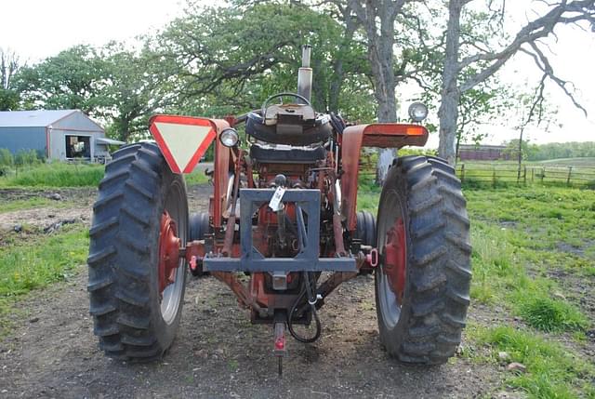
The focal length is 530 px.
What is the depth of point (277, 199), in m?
3.172
